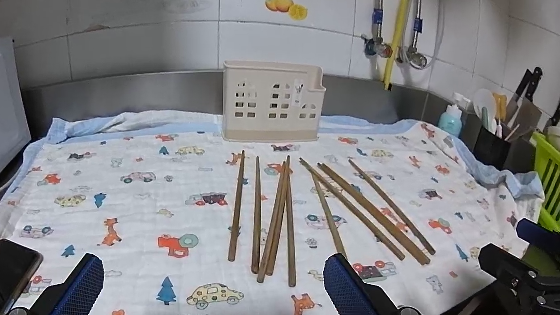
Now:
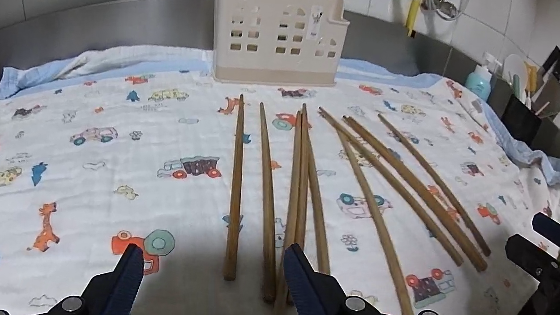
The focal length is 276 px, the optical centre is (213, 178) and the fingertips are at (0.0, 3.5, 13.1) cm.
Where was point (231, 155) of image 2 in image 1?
[234, 192]
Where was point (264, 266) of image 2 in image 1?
[252, 254]
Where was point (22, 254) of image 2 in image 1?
[93, 248]
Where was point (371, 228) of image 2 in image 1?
[328, 235]
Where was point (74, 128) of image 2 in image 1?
[122, 171]
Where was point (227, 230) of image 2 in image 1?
[230, 234]
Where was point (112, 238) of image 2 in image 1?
[158, 238]
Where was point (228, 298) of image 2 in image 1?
[230, 270]
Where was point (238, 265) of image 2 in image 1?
[237, 253]
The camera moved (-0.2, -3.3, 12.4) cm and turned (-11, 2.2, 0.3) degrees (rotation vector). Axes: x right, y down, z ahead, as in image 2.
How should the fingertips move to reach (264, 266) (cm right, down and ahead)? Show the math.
Same point in image 1: (252, 254)
Lens distortion: small
Corrected for the turn = (252, 254) rotated by (11, -2.2, -0.3) degrees = (240, 199)
Disparity in y = 199 − 266 = -67 px
Pixels from centre = 199 − 178 = 21 px
Depth = (focal length × move down − pixels from centre × move ahead) ÷ disparity = (276 × (-3.3) − 21 × 12.4) ÷ (-67) = (-910.8 − 260.4) ÷ (-67) = -1171.2 ÷ (-67) = 17.5 cm
Right of the camera ≈ 3.4 cm
Down from the camera ≈ 5.9 cm
Offset = (right, down, depth) − fingertips = (3.4, 5.9, 17.5) − (0.0, 3.5, 13.1) = (3.4, 2.4, 4.4) cm
Would closing now pinch that exact spot? no
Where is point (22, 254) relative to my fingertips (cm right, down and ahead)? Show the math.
Same point in image 1: (93, 248)
Lens distortion: too large to triangulate
Depth ≈ 16.6 cm
Right of the camera ≈ -14.4 cm
Down from the camera ≈ 5.7 cm
Offset = (right, down, depth) − fingertips = (-14.4, 5.7, 16.6) − (0.0, 3.5, 13.1) = (-14.4, 2.2, 3.5) cm
Would closing now pinch that exact spot? no
